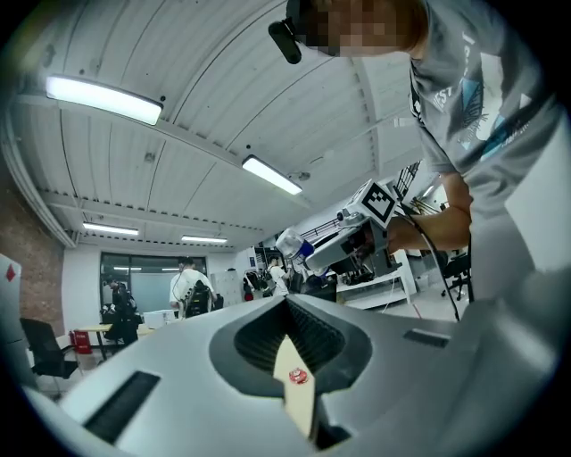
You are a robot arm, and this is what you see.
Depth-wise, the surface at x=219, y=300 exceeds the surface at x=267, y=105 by 2.28 metres.
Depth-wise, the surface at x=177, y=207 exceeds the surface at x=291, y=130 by 0.59 metres.
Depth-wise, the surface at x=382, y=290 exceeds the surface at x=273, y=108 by 1.11 metres.
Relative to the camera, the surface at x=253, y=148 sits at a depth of 1.82 metres.
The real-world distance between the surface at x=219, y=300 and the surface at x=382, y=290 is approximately 4.32 metres.
